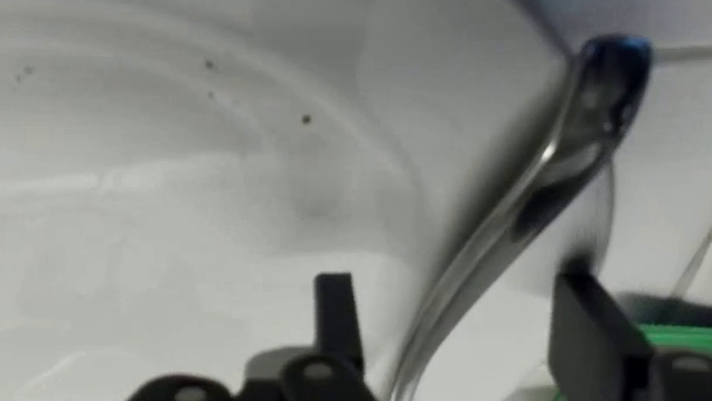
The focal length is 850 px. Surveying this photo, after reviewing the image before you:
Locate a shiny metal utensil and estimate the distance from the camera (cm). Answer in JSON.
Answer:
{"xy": [521, 188], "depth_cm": 15.4}

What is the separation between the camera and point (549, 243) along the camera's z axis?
168mm

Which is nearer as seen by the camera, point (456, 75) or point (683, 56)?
point (456, 75)

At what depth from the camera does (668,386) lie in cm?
12.2

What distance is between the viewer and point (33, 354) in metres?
0.193

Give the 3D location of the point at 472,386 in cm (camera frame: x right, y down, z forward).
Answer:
(2.9, 4.7, 21.5)

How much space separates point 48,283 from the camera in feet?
0.578

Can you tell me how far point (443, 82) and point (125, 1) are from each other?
1.94 inches

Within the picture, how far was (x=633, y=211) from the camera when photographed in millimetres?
198

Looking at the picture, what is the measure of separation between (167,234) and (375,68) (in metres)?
0.061

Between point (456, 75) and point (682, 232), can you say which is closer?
point (456, 75)

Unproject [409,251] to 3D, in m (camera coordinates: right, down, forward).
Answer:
(0.011, 0.010, 0.176)

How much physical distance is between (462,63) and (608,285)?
11.0 centimetres

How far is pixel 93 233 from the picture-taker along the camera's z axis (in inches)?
6.57

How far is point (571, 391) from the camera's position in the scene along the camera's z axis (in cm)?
16.1

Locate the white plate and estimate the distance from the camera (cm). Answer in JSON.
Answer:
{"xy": [78, 252], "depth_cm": 17.0}

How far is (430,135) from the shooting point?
146mm

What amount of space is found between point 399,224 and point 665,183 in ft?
0.209

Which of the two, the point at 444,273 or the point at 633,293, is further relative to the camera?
the point at 633,293
